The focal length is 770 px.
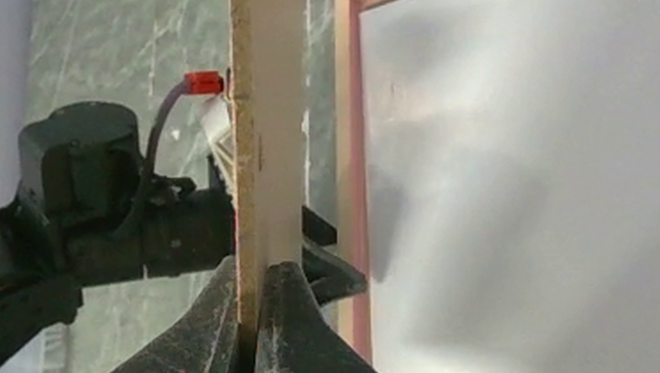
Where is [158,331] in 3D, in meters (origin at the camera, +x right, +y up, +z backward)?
(-0.171, -0.143, -0.759)

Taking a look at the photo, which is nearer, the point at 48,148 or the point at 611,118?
the point at 48,148

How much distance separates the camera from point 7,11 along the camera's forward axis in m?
1.012

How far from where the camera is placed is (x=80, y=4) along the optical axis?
3.037 feet

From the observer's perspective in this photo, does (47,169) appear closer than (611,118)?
Yes

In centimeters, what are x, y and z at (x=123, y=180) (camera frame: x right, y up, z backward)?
(-12.6, 0.4, -46.3)

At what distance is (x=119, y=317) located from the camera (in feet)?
2.641

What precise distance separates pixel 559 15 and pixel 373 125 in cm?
16.4

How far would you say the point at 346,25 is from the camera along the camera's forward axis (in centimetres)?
62.5

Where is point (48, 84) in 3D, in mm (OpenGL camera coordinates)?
(-359, 130, -960)

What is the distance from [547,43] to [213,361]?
18.51 inches

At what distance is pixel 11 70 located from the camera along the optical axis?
100.8 cm

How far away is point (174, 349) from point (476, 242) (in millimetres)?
461

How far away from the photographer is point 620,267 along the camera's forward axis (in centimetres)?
47.3

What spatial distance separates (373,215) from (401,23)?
0.150 meters

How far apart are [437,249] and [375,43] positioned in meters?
0.173

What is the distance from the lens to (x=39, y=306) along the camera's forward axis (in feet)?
1.487

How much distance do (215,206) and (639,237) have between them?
26.5 centimetres

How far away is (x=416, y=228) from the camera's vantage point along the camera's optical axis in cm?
57.3

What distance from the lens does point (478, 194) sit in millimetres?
541
